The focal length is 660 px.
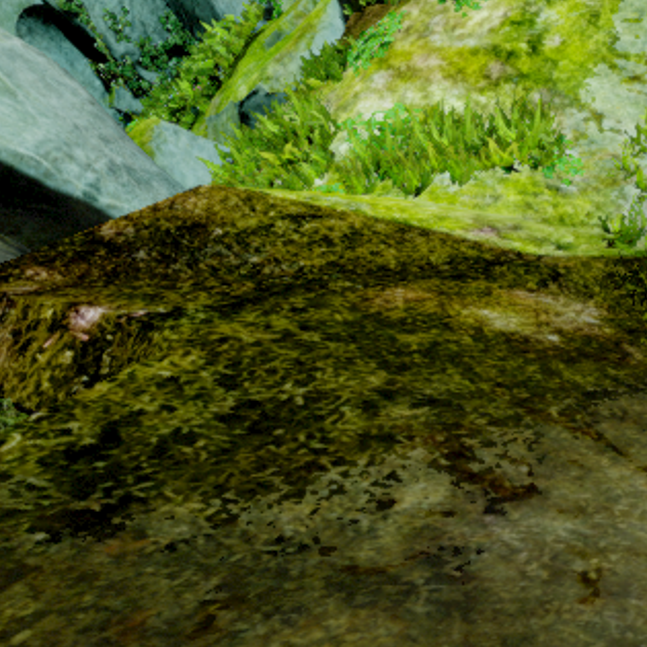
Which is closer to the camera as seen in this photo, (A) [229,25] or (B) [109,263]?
(B) [109,263]

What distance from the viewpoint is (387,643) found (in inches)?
47.2

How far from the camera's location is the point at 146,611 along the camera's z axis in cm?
125

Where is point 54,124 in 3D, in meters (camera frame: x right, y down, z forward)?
(-1.76, -1.34, 4.51)

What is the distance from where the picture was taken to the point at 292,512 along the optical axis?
1.50 meters

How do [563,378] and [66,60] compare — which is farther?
[66,60]

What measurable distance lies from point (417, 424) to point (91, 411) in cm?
82

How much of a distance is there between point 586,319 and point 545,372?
2.08 feet

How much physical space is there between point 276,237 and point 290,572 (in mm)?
1779

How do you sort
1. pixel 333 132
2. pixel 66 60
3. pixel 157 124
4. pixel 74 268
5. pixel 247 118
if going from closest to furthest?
1. pixel 74 268
2. pixel 333 132
3. pixel 157 124
4. pixel 247 118
5. pixel 66 60

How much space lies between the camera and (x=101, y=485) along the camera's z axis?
1.50m

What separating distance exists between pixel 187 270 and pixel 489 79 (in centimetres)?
348

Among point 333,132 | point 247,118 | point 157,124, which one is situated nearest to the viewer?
point 333,132

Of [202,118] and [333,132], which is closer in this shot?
[333,132]

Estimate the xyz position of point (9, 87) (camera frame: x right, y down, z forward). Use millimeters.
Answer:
(-2007, -1544, 4416)

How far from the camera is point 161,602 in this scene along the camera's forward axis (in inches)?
50.1

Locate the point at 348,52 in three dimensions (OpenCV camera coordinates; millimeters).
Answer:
(263, -2620, 6215)

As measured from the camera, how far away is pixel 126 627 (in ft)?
4.00

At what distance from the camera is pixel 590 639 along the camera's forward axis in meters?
1.23

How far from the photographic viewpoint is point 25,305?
2269 millimetres

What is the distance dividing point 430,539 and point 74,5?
36.9 ft

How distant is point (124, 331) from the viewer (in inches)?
80.9

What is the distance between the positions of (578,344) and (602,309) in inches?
18.2
